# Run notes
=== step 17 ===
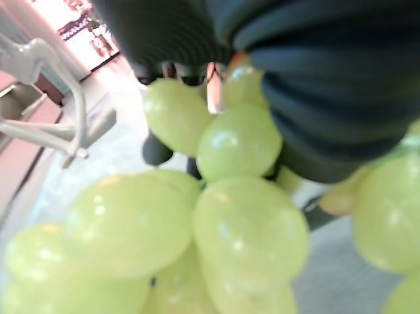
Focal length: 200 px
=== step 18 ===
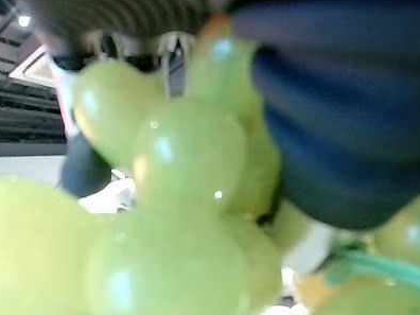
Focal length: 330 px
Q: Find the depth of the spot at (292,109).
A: roughly 6.5 cm
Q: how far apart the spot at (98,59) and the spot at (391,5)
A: roughly 7.4 cm
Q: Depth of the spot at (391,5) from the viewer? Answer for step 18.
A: roughly 5.0 cm
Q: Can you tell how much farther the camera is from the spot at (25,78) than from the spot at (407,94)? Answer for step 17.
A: roughly 24.1 cm
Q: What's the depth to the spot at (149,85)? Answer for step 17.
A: roughly 9.6 cm
